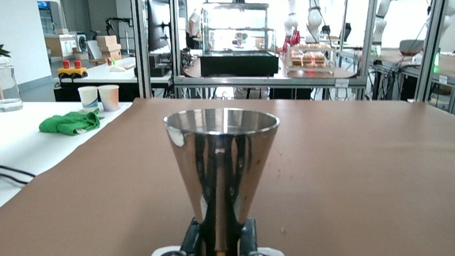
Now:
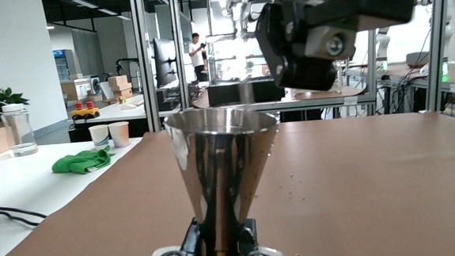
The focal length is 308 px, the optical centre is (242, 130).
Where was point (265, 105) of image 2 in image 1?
[257, 80]
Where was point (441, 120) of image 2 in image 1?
[427, 110]
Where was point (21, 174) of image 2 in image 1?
[7, 131]
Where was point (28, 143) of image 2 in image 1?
[12, 98]
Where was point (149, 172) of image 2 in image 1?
[139, 139]
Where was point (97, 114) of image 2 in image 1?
[85, 74]
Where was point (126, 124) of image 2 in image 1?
[116, 87]
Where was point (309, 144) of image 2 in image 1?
[300, 124]
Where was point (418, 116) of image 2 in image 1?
[407, 105]
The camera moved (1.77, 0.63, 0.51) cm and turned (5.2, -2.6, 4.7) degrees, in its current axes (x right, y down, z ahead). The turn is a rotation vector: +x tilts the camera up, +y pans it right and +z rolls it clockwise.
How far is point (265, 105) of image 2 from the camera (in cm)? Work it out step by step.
Match in image 1: (257, 80)
Lens distortion: small
Without the rotation = (257, 80) rotated by (-5.2, 2.6, -4.7) degrees = (268, 107)
Shift in x = 268 − 265 = 3 px, too small to triangulate
Depth ≈ 184.5 cm
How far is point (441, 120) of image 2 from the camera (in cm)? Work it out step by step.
Match in image 1: (427, 110)
Lens distortion: small
Without the rotation = (427, 110) rotated by (-5.2, 2.6, -4.7) degrees = (445, 122)
Shift in x = 445 − 441 = 4 px, too small to triangulate
Depth ≈ 112.0 cm
